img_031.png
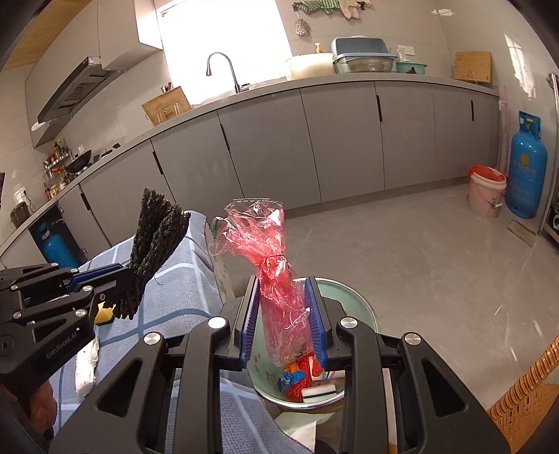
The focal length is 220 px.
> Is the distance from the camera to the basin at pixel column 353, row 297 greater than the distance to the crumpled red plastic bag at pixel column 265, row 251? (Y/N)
Y
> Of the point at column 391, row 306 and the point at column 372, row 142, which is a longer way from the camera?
I think the point at column 372, row 142.
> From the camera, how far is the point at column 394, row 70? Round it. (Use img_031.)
About 0.86 m.
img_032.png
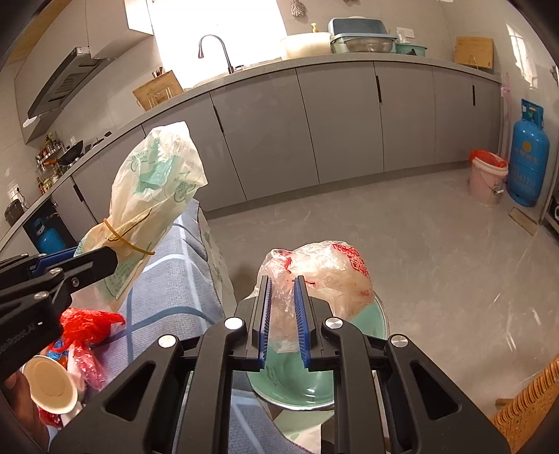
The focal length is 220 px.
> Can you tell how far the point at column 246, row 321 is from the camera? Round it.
The camera is 0.08 m from the point at column 246, row 321.
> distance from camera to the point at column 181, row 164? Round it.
The depth is 0.12 m.
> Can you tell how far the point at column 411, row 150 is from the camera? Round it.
Roughly 1.04 m from the viewpoint.
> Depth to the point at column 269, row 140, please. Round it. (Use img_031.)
About 1.02 m.
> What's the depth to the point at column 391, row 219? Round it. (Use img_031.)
The depth is 1.06 m.
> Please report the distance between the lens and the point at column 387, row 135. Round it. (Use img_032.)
Somewhere near 0.99 m.
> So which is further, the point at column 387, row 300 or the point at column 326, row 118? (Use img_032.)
The point at column 326, row 118 is deeper.
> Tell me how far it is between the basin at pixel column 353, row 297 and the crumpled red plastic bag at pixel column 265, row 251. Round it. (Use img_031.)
Straight line: 0.24 m.
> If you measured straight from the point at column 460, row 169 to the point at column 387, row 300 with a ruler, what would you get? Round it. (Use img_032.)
About 1.24 m.
